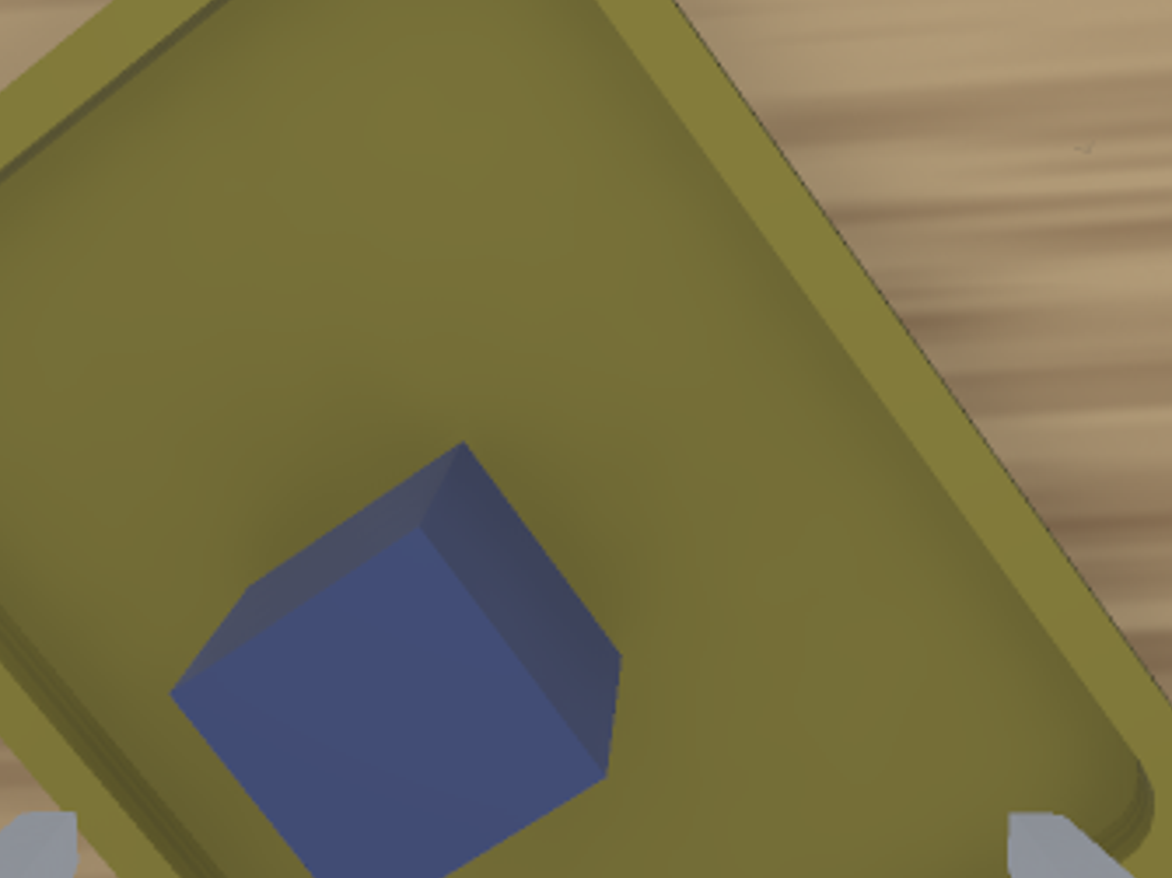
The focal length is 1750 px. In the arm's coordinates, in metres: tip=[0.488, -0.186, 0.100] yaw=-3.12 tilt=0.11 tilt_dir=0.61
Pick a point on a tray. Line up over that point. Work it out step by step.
Tray: at (648, 386)
Going straight down, the gripper lands at: (605, 516)
Error right in the picture ≈ 0.004 m
Error up in the picture ≈ 0.014 m
Picture right, in the arm's axes = (cos(yaw), sin(yaw)) = (cos(-3.12), sin(-3.12)) = (-1.000, -0.022)
Picture up, in the arm's axes = (-sin(yaw), cos(yaw)) = (0.022, -1.000)
Move = error right · picture right + error up · picture up = 0.004 · (-1.000, -0.022) + 0.014 · (0.022, -1.000) = (-0.004, -0.014) m
Target = tip + move = (0.488, -0.186) + (-0.004, -0.014) = (0.484, -0.200) m
Length of the move = √((-0.004)² + (-0.014)²) = 0.015 m
Lined up before moving (within 0.02 m)? 0.015 < 0.02, so yes
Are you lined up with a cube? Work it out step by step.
Cube: at (407, 690)
Going straight down, the gripper lands at: (605, 516)
Error right in the picture ≈ -0.016 m
Error up in the picture ≈ -0.008 m
Picture right, in the arm's axes = (cos(yaw), sin(yaw)) = (cos(-3.12), sin(-3.12)) = (-1.000, -0.022)
Picture up, in the arm's axes = (-sin(yaw), cos(yaw)) = (0.022, -1.000)
Move = error right · picture right + error up · picture up = -0.016 · (-1.000, -0.022) + (-0.008) · (0.022, -1.000) = (0.016, 0.008) m
Target = tip + move = (0.488, -0.186) + (0.016, 0.008) = (0.504, -0.178) m
Length of the move = √(0.016² + 0.008²) = 0.018 m
Lined up (within 0.02 m)? 0.018 < 0.02, so yes
